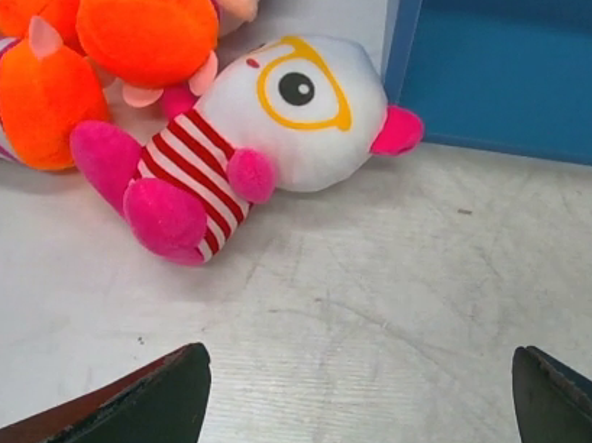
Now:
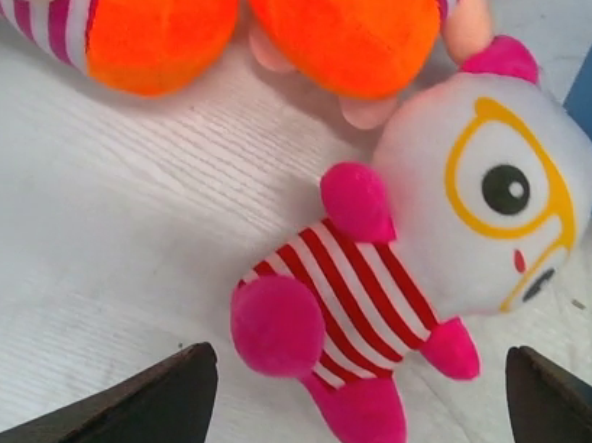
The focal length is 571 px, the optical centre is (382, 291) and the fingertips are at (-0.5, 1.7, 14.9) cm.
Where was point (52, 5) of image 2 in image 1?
out of view
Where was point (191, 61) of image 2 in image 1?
[73, 110]
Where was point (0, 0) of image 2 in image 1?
out of view
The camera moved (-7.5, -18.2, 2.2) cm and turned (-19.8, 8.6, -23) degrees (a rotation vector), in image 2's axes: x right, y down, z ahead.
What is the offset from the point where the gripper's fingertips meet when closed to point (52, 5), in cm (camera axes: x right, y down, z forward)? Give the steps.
Same point in image 1: out of view, so can't triangulate
Estimated depth ≈ 18.5 cm
Right of the camera ≈ -10.8 cm
Down from the camera ≈ -9.4 cm
From the fingertips = (right, down, depth) − fingertips = (-10.8, -9.4, 18.5) − (-0.5, 1.7, 14.9) = (-10.3, -11.1, 3.6) cm
Would closing now pinch that exact spot? no
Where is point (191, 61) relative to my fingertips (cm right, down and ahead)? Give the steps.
Same point in image 1: (73, 110)
Lens distortion: small
Corrected for the turn = (73, 110) rotated by (19.8, -8.6, 23) degrees = (35, -361)
Parallax in y = -361 − 61 = -422 px
Pixels from centre = -361 − 291 = -652 px
Depth = (focal length × move down − pixels from centre × move ahead) ÷ parallax = (571 × (-18.2) − (-652) × 2.2) ÷ (-422) = (-10392.2 − (-1434.4)) ÷ (-422) = -8957.8 ÷ (-422) = 21.2 cm
Right of the camera = (x − centre x) × depth ÷ focal length = (191 − 382) × 21.2 ÷ 571 = -7.1 cm
Down from the camera = (y − centre y) × depth ÷ focal length = (61 − 291) × 21.2 ÷ 571 = -8.5 cm
From the fingertips = (right, down, depth) − fingertips = (-7.1, -8.5, 21.2) − (-0.5, 1.7, 14.9) = (-6.6, -10.2, 6.3) cm
Would closing now pinch that exact spot? no
